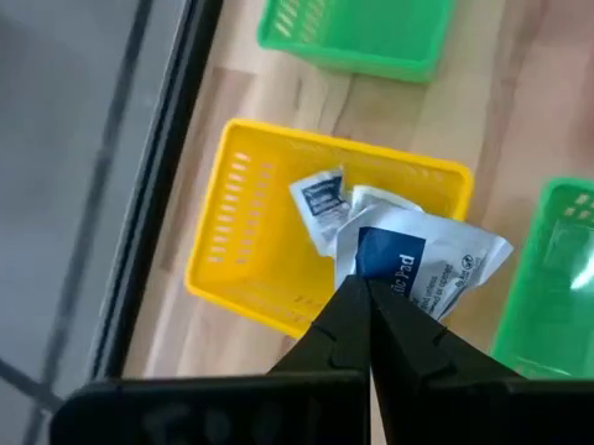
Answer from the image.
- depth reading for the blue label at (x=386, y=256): 0.107 m.
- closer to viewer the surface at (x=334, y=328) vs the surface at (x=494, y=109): The surface at (x=334, y=328).
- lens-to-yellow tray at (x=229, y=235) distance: 0.277 m.
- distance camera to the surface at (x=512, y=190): 0.234 m.
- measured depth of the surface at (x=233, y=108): 0.326 m.
